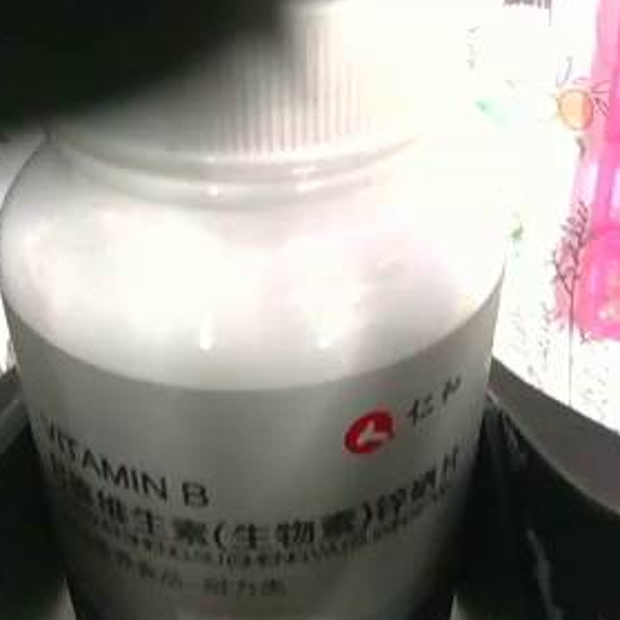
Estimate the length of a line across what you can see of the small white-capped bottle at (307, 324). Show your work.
Real size ≈ 4.5 cm
Edge pixels: (20, 373), (497, 292)
Apparent size = √((497 − 20)² + (373 − 292)²) = 484 px
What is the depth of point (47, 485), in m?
0.095
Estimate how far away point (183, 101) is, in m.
0.066
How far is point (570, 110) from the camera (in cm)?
27.3
